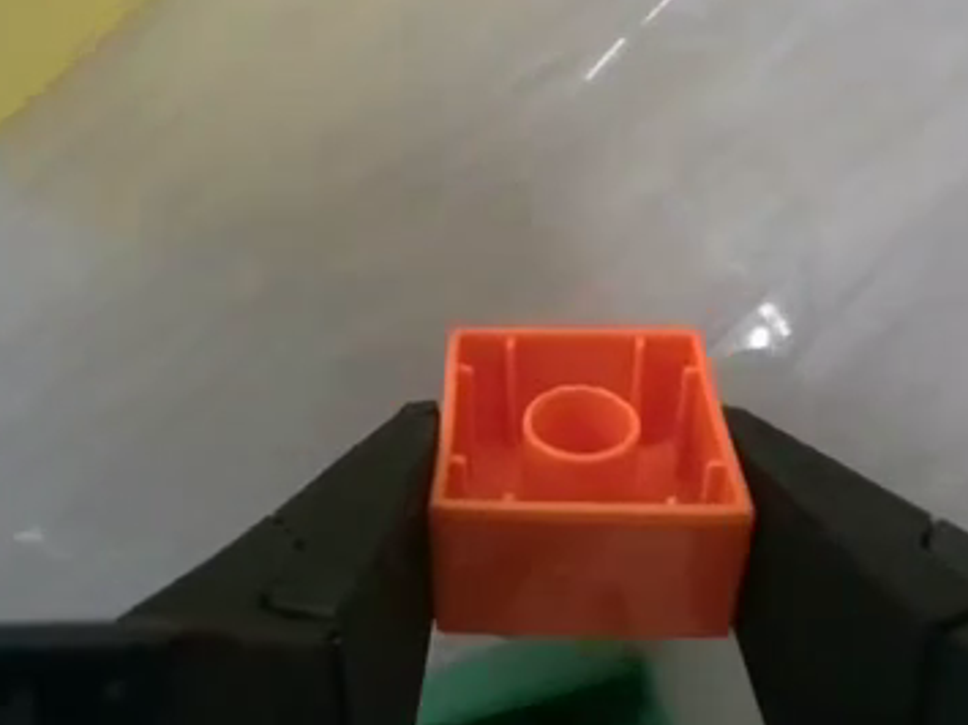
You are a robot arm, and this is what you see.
- Confirm or deny: the small orange block at (590, 475) is wider than 0.7 inches.
A. No
B. Yes
- B
- Where along the depth axis is the small orange block at (590, 475), counting from the camera?
A. 1.1 inches
B. 0.6 inches
C. 2.0 inches
D. 3.6 inches
- D
